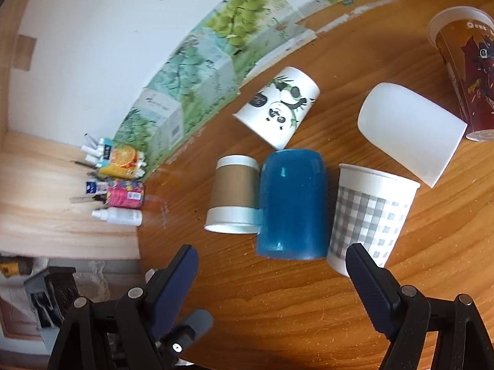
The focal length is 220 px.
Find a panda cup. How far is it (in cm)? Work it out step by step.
Location: (278, 107)
Endpoints: (261, 88), (302, 121)
Apparent span = sqrt((302 - 261)^2 + (121 - 88)^2) = 53 px
Physical span ≈ 5.6 cm
Depth = focal length * physical span / apparent span = 220 * 5.6 / 53 = 23.2 cm
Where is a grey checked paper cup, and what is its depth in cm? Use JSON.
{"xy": [371, 214], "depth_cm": 14.7}
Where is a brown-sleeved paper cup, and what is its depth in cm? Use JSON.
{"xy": [234, 194], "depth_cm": 23.0}
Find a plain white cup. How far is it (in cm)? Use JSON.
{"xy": [411, 134], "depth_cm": 14.2}
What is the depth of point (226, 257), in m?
0.297
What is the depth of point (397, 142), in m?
0.153
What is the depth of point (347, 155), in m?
0.222
